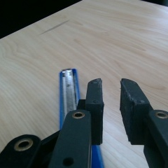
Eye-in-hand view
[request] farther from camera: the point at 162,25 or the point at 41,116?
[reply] point at 162,25
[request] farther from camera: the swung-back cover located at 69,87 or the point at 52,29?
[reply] point at 52,29
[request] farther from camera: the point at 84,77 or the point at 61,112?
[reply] point at 84,77
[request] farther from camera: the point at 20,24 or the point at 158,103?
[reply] point at 20,24
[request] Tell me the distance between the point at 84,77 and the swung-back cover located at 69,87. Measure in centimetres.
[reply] 6.5
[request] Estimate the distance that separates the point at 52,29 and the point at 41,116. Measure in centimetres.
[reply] 24.9
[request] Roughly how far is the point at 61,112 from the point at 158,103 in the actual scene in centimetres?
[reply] 12.9
